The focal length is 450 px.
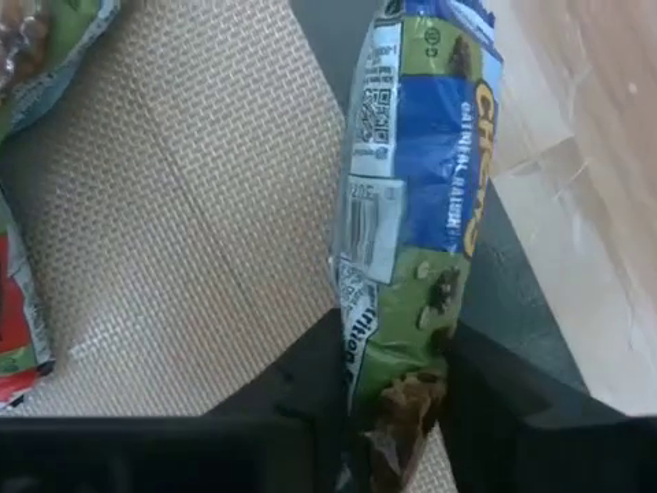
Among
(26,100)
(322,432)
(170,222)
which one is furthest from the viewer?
(170,222)

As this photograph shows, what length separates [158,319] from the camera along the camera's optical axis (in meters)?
0.120

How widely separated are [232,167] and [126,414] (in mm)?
74

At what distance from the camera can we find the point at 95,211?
11.8 centimetres

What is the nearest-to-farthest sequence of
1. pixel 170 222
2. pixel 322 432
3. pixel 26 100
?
pixel 322 432, pixel 26 100, pixel 170 222

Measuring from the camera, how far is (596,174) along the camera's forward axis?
0.105 metres

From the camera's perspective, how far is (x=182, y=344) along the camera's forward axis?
120 millimetres

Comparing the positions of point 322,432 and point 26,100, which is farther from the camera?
point 26,100

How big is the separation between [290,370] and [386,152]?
0.137ft

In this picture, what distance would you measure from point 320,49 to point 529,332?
0.286 ft

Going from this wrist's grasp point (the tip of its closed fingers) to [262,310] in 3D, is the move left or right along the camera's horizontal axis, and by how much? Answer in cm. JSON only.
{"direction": "left", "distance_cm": 3.1}

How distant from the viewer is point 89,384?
0.405 ft

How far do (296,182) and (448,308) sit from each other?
5.1cm

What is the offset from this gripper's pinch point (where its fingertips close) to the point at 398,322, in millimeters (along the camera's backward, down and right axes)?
(28, -5, -1)

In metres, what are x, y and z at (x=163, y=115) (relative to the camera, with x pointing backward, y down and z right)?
(-0.113, -0.033, -0.042)

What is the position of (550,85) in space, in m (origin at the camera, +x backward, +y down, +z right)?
(-0.104, -0.038, 0.053)

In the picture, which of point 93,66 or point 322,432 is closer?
point 322,432

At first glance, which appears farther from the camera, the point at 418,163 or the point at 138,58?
the point at 138,58

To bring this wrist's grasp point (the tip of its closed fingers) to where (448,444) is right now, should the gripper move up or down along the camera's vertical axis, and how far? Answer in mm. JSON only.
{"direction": "down", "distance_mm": 20}

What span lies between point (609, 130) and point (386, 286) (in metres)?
0.070

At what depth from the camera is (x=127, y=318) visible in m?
0.120

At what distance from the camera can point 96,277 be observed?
0.393 ft

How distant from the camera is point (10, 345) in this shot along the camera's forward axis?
107 millimetres

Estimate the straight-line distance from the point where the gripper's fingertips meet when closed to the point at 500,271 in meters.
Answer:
0.032

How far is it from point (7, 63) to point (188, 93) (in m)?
0.037

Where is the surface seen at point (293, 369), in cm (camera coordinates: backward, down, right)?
(-7.3, 2.0, -0.6)

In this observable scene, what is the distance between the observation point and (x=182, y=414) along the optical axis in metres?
0.121
